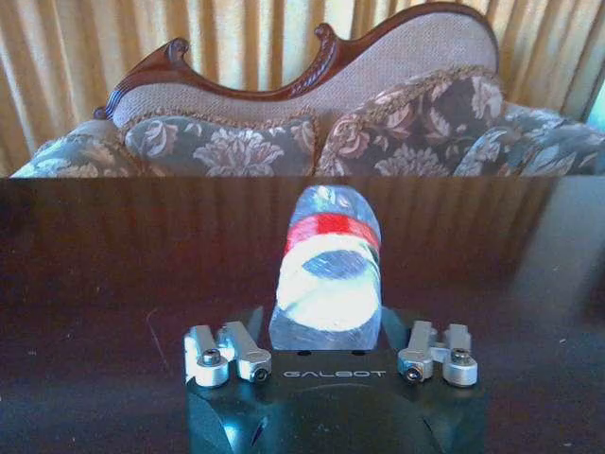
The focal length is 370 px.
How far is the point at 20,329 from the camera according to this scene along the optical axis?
0.234 meters

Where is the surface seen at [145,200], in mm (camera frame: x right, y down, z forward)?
(-169, -32, 396)

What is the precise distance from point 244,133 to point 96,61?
1058 millimetres

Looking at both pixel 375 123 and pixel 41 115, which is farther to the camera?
pixel 41 115

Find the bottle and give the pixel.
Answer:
(330,270)

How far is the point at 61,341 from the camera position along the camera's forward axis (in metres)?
0.227

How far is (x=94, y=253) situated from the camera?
310 mm

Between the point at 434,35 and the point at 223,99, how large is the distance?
89.4 centimetres

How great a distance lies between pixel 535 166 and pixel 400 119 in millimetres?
495

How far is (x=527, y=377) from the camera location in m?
0.223

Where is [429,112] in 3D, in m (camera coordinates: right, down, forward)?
(0.475, -0.450, 1.400)

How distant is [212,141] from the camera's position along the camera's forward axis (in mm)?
1322

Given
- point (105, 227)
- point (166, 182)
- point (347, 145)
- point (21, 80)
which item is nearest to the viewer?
point (105, 227)

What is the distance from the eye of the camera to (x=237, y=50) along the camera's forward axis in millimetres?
1911

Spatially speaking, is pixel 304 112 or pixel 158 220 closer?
pixel 158 220

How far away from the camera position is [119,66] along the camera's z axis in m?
1.865

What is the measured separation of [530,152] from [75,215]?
47.96 inches

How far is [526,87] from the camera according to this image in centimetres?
231.0
